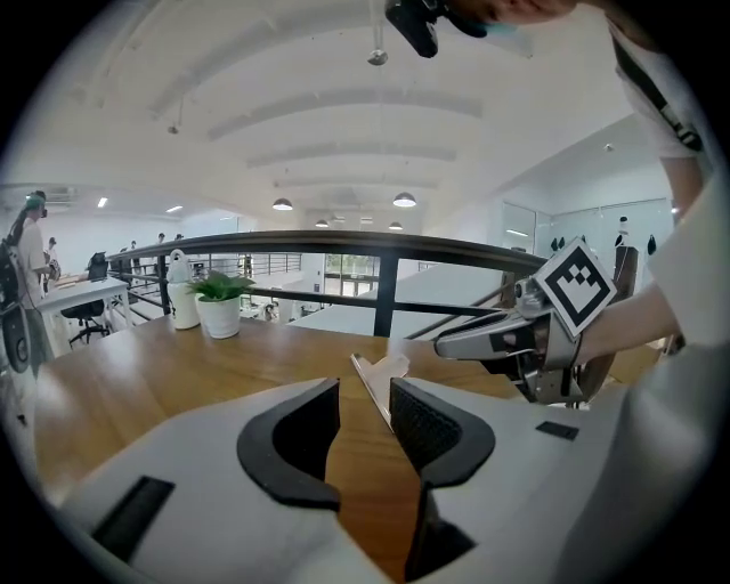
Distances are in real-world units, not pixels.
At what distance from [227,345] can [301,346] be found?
0.177m

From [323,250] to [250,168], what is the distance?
17.750 feet

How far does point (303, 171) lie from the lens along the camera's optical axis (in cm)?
415.3

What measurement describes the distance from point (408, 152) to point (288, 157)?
9.866 ft

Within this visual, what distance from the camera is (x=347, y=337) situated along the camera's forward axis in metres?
0.442

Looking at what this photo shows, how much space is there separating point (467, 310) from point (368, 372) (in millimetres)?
457

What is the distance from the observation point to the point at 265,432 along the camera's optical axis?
0.162 ft

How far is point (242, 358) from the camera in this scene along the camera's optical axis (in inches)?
11.54

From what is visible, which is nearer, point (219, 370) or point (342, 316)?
point (219, 370)

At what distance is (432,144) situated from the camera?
9.400 ft

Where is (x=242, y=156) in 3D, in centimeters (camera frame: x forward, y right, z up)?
(318.7, -316.6, 351.2)

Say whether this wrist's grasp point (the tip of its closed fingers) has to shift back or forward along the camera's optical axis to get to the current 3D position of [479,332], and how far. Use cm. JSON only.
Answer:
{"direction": "forward", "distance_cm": 4.6}

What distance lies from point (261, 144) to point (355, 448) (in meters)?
5.214

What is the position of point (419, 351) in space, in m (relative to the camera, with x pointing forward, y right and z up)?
(0.389, 0.126, -0.139)

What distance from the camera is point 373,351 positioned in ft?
1.235

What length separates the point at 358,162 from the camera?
12.332 feet

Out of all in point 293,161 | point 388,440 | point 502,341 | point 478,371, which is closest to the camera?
point 502,341

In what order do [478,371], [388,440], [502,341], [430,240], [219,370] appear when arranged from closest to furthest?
[502,341], [388,440], [219,370], [478,371], [430,240]

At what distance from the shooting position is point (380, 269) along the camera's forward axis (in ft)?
1.862

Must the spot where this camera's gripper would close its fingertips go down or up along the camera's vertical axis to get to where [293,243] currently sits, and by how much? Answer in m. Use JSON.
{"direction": "up", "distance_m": 0.226}

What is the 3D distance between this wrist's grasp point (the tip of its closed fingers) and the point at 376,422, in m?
0.146

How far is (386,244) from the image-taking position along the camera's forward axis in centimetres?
52.9

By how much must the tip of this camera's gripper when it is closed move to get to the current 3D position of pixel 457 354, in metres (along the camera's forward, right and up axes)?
(0.060, 0.092, -0.013)

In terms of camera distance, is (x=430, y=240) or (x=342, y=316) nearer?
(x=430, y=240)

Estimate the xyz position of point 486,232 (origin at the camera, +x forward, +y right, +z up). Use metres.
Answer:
(2.743, 2.244, 1.139)

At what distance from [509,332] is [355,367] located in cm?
26.0

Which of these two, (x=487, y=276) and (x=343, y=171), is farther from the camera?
(x=343, y=171)
